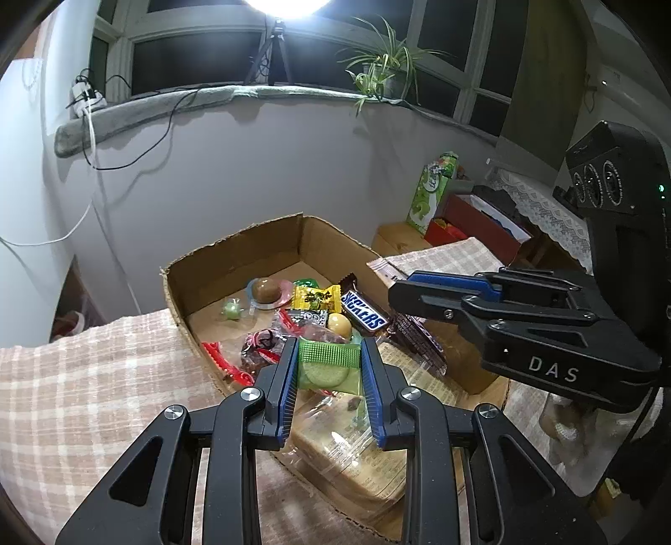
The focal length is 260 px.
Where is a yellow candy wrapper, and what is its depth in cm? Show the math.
Location: (306, 297)
Edges: (293, 298), (340, 298)
Size in the image = 340 - 293 = 47 px
Real size: about 4.6 cm
Depth = focal length * real size / size in the image = 260 * 4.6 / 47 = 25.4 cm
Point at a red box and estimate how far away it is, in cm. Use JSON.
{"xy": [460, 211], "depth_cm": 80.0}
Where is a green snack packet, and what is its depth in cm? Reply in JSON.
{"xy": [327, 366], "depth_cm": 10.9}
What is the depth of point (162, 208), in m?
0.502
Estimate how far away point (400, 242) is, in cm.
87.3
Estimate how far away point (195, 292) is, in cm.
22.0
